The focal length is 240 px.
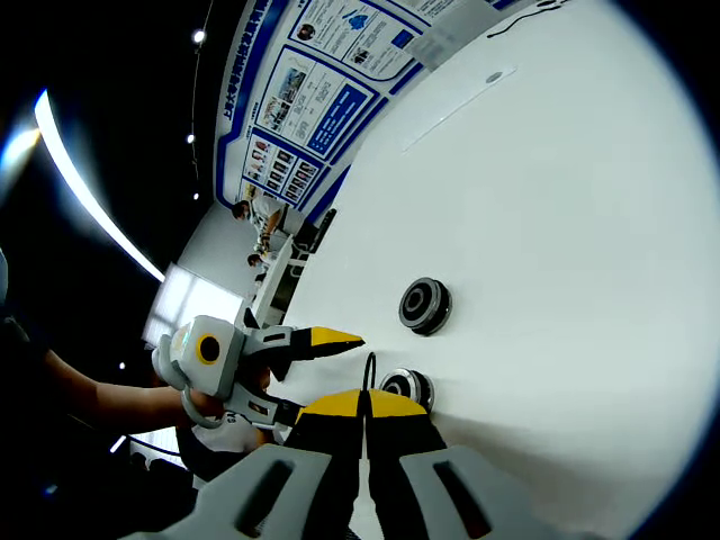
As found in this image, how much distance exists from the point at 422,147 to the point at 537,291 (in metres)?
0.343

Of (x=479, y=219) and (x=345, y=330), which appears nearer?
(x=479, y=219)

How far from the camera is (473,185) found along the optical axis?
0.206 meters

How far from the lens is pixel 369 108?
1.895 m

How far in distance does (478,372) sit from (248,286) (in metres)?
4.559

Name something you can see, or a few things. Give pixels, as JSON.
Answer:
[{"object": "thin black rubber ring", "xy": [368, 362]}]

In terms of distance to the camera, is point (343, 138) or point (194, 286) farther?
point (194, 286)

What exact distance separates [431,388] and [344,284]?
0.251m

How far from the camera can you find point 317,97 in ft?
6.062

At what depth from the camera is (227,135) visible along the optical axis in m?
2.447

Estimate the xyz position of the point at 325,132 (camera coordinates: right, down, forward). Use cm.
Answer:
(-43.2, -161.9, 226.9)

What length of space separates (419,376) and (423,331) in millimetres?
36

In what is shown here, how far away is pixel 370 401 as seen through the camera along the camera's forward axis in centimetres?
9.5

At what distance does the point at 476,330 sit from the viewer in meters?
0.140

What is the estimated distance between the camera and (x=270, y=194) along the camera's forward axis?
3537 millimetres

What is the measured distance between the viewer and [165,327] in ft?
10.506

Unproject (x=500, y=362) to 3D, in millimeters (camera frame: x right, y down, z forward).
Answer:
(78, 49, 114)

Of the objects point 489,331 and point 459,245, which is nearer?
point 489,331
